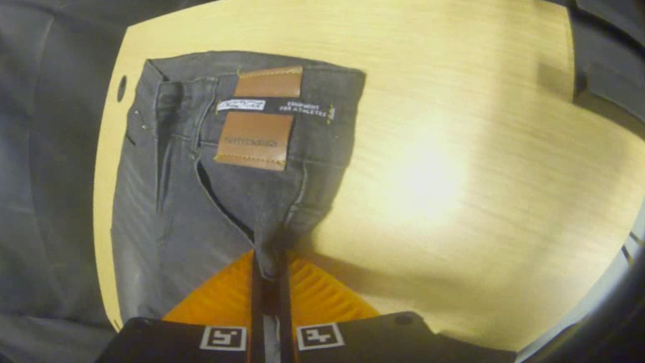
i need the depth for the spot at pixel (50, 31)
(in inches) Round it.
Somewhere near 13 inches.
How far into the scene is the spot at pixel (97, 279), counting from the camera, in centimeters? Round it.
83 centimeters.
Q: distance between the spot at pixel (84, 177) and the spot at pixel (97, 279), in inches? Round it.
I get 24 inches.
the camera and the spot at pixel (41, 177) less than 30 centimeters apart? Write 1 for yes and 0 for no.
0
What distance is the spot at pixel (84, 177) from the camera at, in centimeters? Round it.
The spot at pixel (84, 177) sits about 64 centimeters away.
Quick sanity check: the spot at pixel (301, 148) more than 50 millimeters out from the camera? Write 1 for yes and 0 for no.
1
